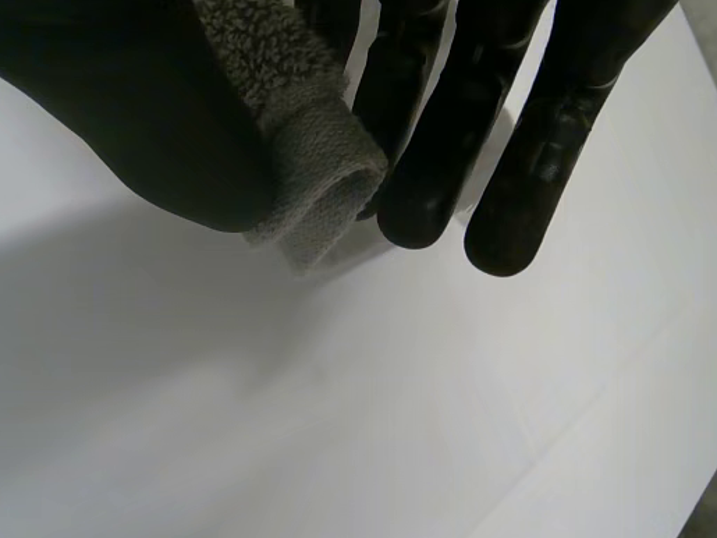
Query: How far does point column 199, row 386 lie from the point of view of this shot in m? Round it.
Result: 0.23 m
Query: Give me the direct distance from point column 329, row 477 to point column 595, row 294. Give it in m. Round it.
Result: 0.25 m
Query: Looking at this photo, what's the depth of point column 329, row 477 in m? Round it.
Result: 0.25 m
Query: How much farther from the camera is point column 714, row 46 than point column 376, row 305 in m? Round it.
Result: 0.36 m
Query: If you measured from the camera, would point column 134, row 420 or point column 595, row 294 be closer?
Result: Point column 134, row 420
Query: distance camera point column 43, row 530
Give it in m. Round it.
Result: 0.19 m
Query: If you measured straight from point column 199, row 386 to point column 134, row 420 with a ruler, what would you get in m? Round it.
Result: 0.03 m
